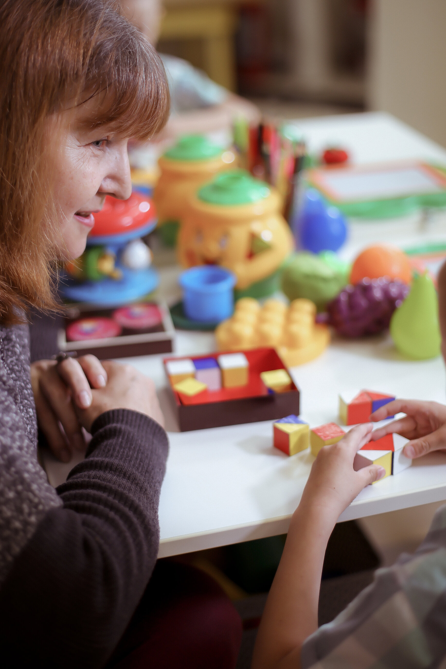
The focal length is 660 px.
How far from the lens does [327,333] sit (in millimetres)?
920

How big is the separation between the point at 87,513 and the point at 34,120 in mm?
335

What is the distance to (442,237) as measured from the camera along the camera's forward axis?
1226mm

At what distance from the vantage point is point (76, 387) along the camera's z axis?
0.73 m

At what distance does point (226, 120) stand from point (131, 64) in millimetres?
1690

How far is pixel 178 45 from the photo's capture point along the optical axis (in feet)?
13.9

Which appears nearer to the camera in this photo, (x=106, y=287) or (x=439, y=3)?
(x=106, y=287)

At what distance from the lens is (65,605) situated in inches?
20.0

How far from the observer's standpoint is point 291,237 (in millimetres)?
1153

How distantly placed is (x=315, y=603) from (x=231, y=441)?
21 cm

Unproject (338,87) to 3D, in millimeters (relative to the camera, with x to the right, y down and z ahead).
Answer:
(707, -1507, 4007)

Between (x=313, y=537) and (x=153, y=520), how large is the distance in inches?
5.6

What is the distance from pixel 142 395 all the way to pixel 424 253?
2.05ft

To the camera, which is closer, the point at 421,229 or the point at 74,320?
the point at 74,320

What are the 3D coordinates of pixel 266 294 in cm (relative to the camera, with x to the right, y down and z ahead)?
(7, -6, 107)

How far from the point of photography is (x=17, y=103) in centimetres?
55

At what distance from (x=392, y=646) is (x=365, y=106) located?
380cm

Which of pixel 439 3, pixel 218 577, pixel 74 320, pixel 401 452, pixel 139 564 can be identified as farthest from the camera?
pixel 439 3

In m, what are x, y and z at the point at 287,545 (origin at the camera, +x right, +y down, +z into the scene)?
(0.06, 0.19, 0.60)

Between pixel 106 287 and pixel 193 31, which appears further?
pixel 193 31

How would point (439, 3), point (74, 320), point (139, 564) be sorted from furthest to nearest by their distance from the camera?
1. point (439, 3)
2. point (74, 320)
3. point (139, 564)

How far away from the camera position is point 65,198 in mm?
635

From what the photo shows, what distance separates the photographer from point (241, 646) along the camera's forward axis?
1.06 metres
